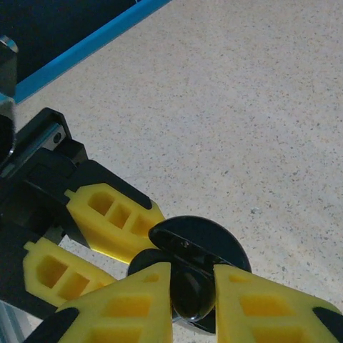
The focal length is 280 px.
What's the distance between the gripper's fingertips and the black earbud located at [193, 292]? Give it in cm. Tell me briefly. The black earbud located at [193, 292] is 0.6 centimetres away.
